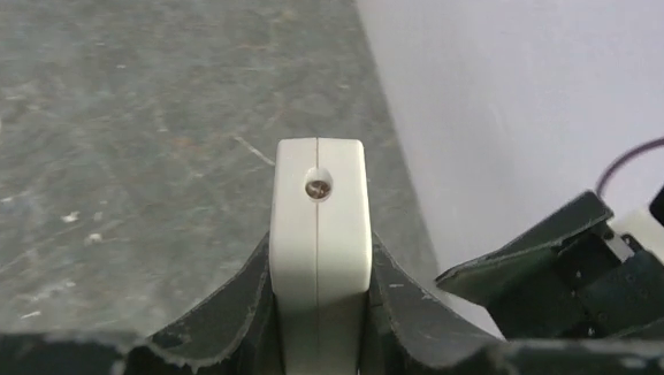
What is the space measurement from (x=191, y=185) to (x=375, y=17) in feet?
1.84

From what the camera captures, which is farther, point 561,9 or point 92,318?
point 561,9

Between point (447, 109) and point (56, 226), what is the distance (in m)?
0.66

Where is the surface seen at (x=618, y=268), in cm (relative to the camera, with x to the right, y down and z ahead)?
(16.9, 4.8, 29.3)

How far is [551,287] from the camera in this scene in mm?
310

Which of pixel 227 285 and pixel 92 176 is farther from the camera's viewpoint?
pixel 92 176

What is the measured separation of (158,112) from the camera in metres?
0.48

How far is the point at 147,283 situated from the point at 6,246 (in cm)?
11.4

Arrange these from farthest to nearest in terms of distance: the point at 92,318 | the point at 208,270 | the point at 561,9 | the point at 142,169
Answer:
the point at 561,9 → the point at 208,270 → the point at 142,169 → the point at 92,318

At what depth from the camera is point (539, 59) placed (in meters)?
0.78

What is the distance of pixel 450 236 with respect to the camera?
34.89 inches

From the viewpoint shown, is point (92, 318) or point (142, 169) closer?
point (92, 318)

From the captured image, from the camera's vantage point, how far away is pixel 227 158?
53.9cm

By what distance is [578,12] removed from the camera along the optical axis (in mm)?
738

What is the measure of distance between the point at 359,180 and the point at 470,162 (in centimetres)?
78.2

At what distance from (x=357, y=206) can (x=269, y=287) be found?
25 millimetres

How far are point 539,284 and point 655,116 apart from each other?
534 mm

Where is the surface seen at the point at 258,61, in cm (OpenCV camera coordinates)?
(-9.3, -15.9, 62.3)

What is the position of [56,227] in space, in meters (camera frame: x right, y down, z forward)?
(-0.210, 0.030, 0.377)

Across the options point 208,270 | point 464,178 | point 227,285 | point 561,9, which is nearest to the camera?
point 227,285

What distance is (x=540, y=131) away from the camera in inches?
31.09

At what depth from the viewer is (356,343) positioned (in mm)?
117

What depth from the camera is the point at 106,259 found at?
40.2 cm
